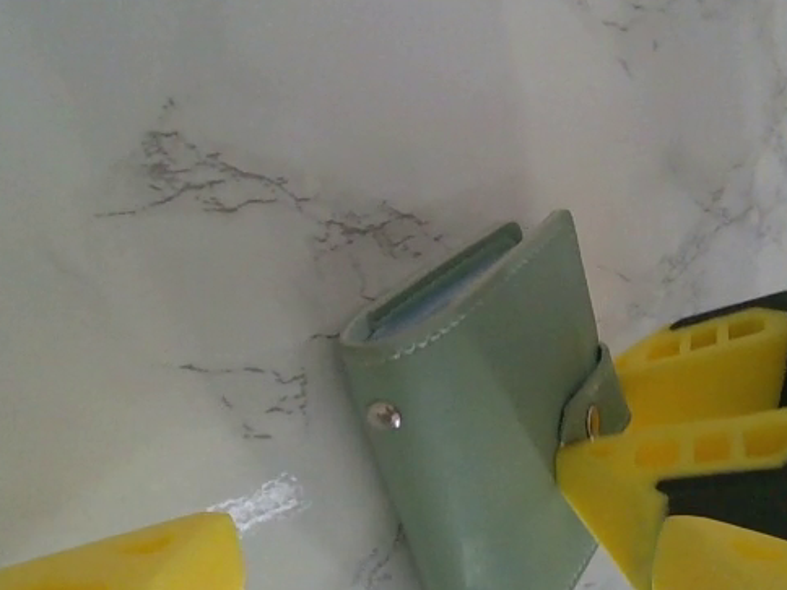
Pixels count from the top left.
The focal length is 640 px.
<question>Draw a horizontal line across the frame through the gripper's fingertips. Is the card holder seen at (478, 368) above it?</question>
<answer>Yes.</answer>
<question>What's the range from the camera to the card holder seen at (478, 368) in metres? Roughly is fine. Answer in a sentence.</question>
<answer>The camera is 0.14 m from the card holder.</answer>
